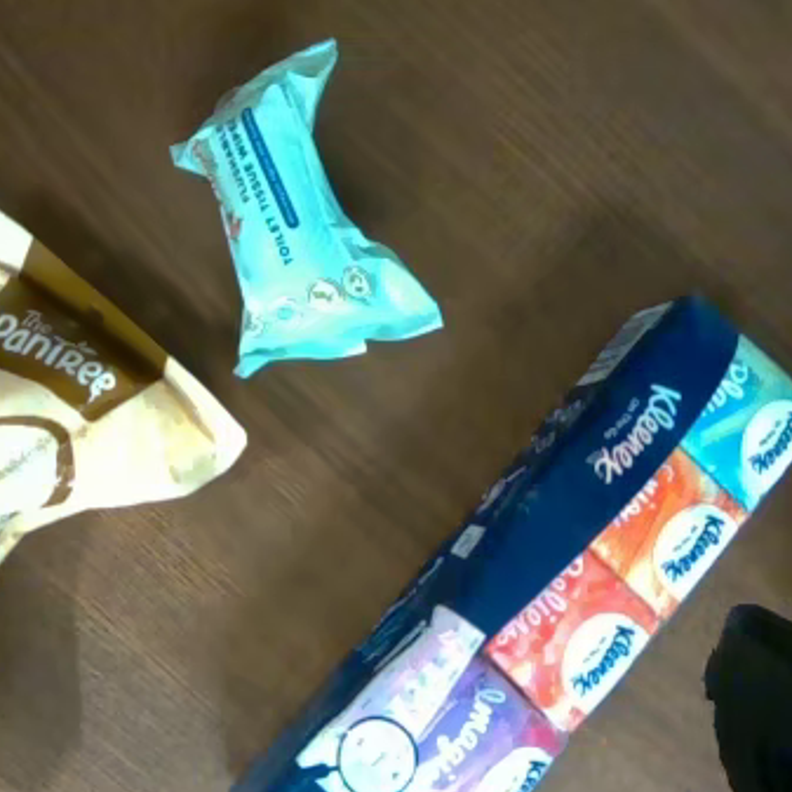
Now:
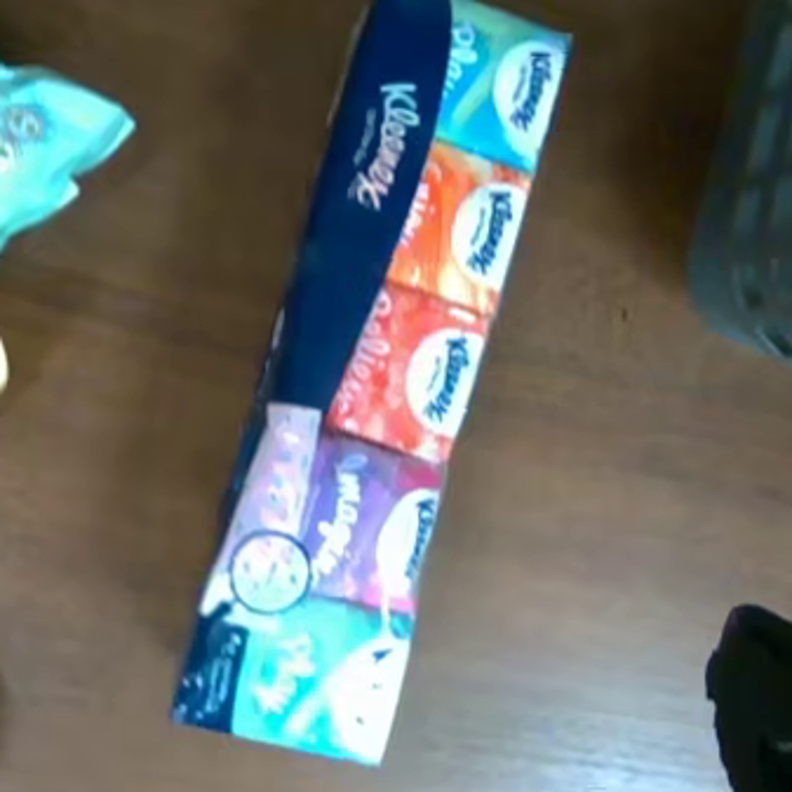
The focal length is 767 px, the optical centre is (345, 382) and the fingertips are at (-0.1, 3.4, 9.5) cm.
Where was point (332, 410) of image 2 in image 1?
[494, 639]
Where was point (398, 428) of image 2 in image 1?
[542, 683]
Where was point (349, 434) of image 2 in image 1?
[498, 667]
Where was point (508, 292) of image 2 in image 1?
[685, 606]
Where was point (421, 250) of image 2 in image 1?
[628, 536]
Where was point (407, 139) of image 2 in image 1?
[656, 437]
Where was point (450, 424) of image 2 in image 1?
[588, 701]
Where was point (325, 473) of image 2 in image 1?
[465, 693]
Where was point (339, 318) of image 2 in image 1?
[535, 561]
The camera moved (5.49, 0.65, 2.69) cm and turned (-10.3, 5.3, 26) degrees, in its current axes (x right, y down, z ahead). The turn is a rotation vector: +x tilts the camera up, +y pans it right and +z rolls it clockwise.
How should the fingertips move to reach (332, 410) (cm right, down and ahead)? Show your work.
Match in image 1: (494, 639)
Lens distortion: small
Corrected for the turn = (494, 639) rotated by (10.3, -5.3, -26) degrees = (482, 424)
Shift in x = 482 - 332 = 150 px
Pixels from centre = 482 - 345 = 137 px
Depth = (focal length * move right - pixels from centre * move ahead) / shift = (767 * 5.49 - 137 * 2.69) / 150 = (4210.83 - 368.53) / 150 = 3842.3 / 150 = 25.6 cm
Right of the camera = (x - centre x) * depth / focal length = (332 - 345) * 25.6 / 767 = -0.4 cm
Down from the camera = (y - centre y) * depth / focal length = (410 - 382) * 25.6 / 767 = 0.9 cm
Offset = (right, down, depth) - fingertips = (-0.4, 0.9, 25.6) - (-0.1, 3.4, 9.5) = (-0.3, -2.5, 16.1) cm
Between the fingers? no
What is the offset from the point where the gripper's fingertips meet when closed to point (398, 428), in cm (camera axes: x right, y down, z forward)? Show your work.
Match in image 1: (542, 683)
Lens distortion: small
Corrected for the turn = (542, 683) rotated by (10.3, -5.3, -26) degrees = (538, 440)
Shift in x = 538 - 398 = 140 px
Pixels from centre = 538 - 345 = 193 px
Depth = (focal length * move right - pixels from centre * move ahead) / shift = (767 * 5.49 - 193 * 2.69) / 140 = (4210.83 - 519.17) / 140 = 3691.66 / 140 = 26.4 cm
Right of the camera = (x - centre x) * depth / focal length = (398 - 345) * 26.4 / 767 = 1.8 cm
Down from the camera = (y - centre y) * depth / focal length = (428 - 382) * 26.4 / 767 = 1.6 cm
Offset = (right, down, depth) - fingertips = (1.8, 1.6, 26.4) - (-0.1, 3.4, 9.5) = (1.9, -1.8, 16.9) cm
Between the fingers? no
